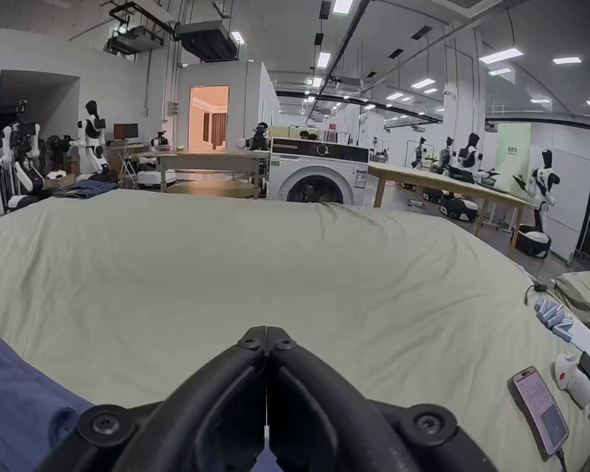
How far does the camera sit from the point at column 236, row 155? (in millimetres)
around 1347 millimetres

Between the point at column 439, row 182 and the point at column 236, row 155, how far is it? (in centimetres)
around 130.2 centimetres

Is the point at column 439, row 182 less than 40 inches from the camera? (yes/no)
no

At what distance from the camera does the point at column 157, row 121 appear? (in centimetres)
around 475.5 centimetres

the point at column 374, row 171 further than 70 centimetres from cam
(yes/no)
yes

